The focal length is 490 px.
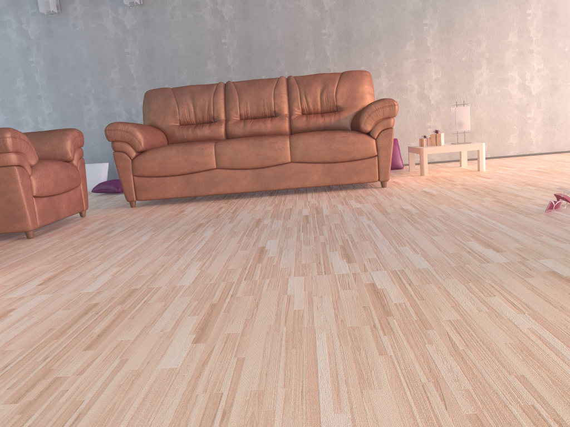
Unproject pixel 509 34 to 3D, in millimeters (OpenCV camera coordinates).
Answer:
(2323, -1851, 5105)

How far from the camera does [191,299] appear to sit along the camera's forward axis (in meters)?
1.49

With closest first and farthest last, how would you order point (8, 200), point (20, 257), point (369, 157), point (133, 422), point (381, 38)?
point (133, 422) < point (20, 257) < point (8, 200) < point (369, 157) < point (381, 38)

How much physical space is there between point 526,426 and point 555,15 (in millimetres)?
5463

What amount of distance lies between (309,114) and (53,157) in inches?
82.8

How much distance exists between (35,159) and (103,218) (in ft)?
2.09

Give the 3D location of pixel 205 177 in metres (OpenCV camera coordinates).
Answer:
(-0.60, -0.27, 3.71)

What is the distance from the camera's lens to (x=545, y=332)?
1068 mm

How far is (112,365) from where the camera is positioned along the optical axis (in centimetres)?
109

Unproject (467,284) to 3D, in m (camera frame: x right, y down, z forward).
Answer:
(0.52, 0.20, 1.41)

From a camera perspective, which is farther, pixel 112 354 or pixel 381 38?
pixel 381 38

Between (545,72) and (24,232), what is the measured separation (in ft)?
16.6

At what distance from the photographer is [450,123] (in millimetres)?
5275

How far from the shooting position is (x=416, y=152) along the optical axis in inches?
173

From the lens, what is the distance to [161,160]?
368 cm

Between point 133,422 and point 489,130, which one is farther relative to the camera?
point 489,130

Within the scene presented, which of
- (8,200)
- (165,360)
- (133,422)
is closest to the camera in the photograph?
(133,422)

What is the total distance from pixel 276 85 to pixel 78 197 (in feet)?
6.35

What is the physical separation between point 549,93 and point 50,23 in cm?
533

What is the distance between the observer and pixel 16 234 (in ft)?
9.83

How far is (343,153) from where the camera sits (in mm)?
3620

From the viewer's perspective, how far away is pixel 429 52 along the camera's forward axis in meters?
5.16
